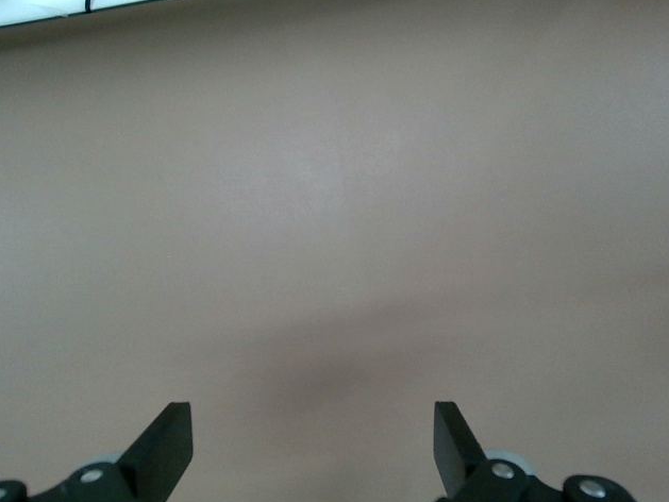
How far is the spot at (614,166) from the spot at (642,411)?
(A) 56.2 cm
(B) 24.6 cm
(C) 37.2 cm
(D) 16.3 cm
C
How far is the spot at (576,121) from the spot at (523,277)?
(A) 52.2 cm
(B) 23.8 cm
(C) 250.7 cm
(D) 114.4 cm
B
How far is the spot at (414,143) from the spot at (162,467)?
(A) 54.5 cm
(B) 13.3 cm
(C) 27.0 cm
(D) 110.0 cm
A
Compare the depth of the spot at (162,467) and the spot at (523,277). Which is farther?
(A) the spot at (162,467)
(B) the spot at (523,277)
B
